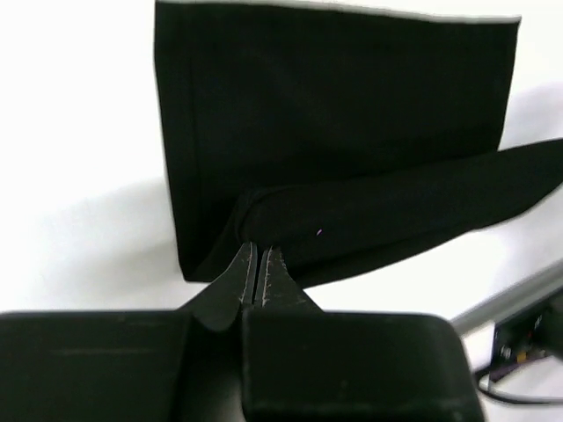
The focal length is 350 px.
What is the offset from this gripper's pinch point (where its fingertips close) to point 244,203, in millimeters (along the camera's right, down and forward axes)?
(-15, -24, 83)

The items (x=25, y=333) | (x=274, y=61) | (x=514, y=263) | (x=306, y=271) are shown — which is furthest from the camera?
(x=514, y=263)

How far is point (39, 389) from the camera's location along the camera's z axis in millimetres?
29

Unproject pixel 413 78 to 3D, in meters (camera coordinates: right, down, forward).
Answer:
(0.116, -0.113, 0.286)

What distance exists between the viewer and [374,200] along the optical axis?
0.25 meters

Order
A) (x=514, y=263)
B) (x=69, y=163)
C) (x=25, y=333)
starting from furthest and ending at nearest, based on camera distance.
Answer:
(x=514, y=263) → (x=69, y=163) → (x=25, y=333)

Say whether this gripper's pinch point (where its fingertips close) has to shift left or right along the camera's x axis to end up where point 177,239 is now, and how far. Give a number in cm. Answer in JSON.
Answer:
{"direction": "left", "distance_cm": 6.4}

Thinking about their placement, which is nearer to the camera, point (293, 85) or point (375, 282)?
point (293, 85)

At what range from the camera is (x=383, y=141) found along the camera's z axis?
290 mm

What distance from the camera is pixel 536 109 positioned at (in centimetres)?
36.5

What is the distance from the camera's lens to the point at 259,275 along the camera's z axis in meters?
0.11

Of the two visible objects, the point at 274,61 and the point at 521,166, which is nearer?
the point at 274,61

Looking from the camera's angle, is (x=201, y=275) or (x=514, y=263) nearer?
(x=201, y=275)

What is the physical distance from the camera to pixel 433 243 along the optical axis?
0.34 m

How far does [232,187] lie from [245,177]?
0.01 m

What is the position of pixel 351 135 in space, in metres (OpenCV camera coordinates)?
(0.061, -0.062, 0.275)

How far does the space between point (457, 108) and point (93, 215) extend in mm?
316

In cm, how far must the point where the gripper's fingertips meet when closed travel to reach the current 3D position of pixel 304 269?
11.3

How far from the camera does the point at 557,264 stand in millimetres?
481

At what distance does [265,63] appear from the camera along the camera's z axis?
23.0cm

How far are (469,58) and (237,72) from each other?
21.9 cm

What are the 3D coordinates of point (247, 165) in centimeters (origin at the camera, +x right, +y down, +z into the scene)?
(-1.9, -3.4, 24.5)

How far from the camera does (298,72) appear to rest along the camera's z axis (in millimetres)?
242

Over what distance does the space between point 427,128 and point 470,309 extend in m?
0.25

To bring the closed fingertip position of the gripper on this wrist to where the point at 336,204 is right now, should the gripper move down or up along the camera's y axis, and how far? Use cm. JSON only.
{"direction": "up", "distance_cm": 2.4}

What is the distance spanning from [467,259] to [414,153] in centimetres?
16.4

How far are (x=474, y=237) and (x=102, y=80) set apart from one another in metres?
0.39
